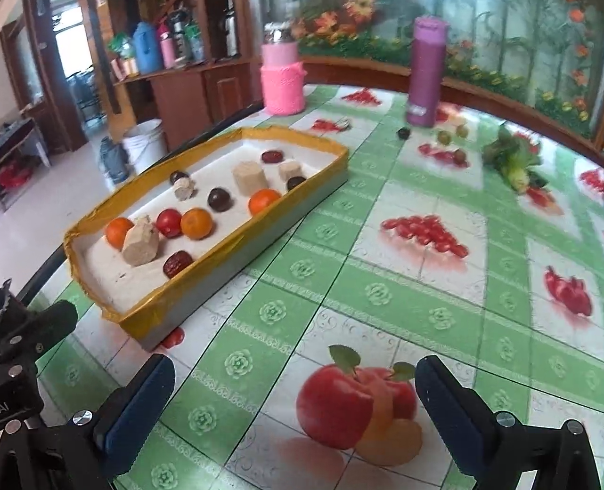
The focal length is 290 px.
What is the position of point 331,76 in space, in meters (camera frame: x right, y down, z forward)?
(0.143, -0.788, 1.178)

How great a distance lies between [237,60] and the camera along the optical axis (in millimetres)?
1259

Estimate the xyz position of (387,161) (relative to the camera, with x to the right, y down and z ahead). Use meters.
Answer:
(0.119, -0.119, 0.383)

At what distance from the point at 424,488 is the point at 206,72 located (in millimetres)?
1629

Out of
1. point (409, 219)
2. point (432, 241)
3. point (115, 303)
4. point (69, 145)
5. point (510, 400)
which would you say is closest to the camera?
point (510, 400)

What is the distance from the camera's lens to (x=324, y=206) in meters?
0.309

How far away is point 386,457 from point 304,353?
92 millimetres

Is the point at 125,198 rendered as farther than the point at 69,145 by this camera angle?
No

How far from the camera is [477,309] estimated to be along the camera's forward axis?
21.5 centimetres

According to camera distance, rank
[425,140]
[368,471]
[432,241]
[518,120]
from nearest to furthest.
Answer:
1. [368,471]
2. [432,241]
3. [425,140]
4. [518,120]

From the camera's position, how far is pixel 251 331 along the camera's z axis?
205 millimetres

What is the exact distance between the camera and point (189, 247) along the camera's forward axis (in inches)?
10.61

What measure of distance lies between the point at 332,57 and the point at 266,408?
1.392 m

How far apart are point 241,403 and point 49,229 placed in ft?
7.584

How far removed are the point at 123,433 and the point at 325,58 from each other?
4.694 feet

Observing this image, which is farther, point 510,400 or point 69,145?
point 69,145

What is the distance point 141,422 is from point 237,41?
1717 millimetres

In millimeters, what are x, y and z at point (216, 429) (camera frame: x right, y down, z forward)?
(-55, 118, 153)

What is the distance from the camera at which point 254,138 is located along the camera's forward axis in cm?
40.0

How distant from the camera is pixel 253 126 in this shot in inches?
19.06

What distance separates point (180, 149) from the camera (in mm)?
415

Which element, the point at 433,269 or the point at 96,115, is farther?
the point at 96,115

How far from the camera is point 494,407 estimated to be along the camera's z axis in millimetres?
152
